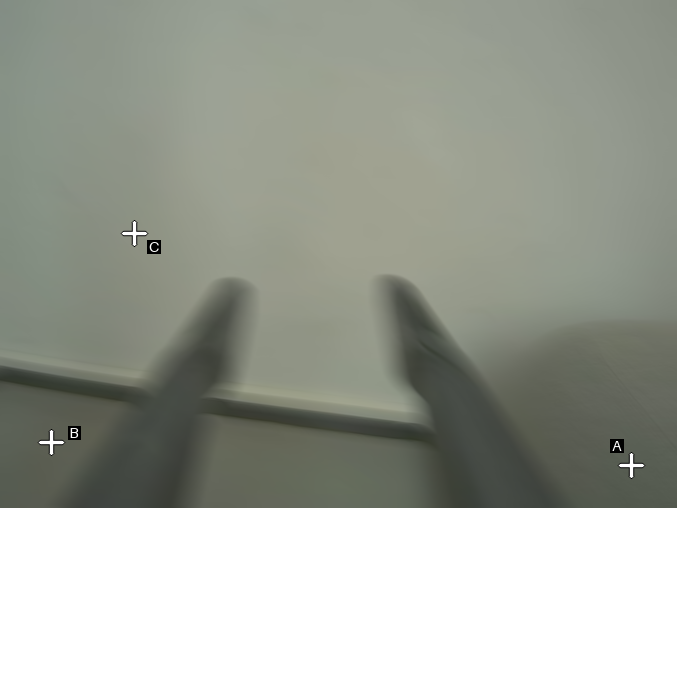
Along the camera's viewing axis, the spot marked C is forty-three centimetres out.
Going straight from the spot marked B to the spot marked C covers thirty-three centimetres.
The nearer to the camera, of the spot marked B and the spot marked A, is the spot marked A.
